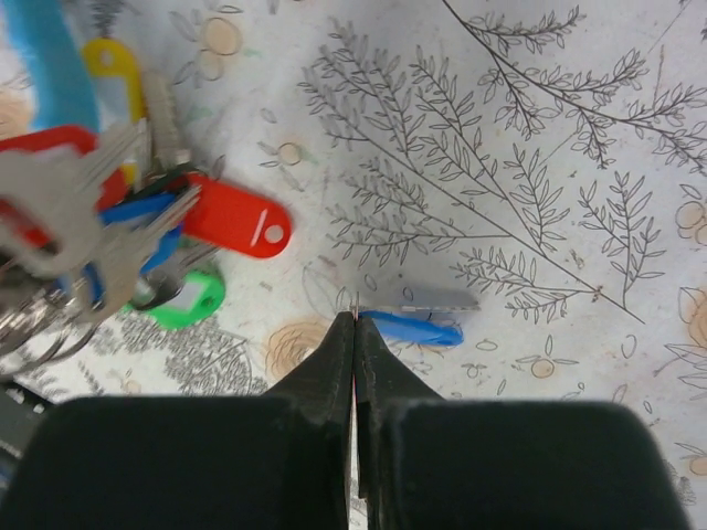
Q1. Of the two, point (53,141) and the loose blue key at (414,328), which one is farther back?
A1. the loose blue key at (414,328)

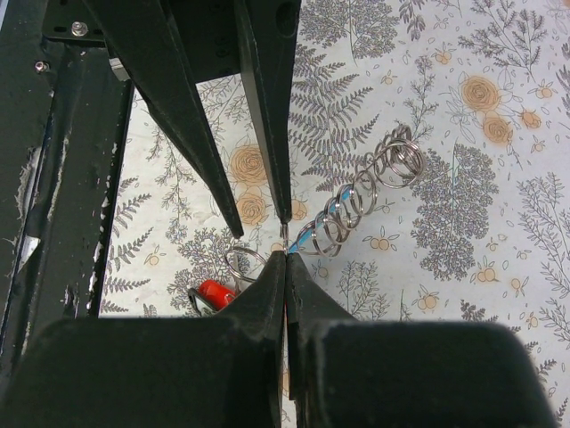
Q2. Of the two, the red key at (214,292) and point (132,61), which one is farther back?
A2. the red key at (214,292)

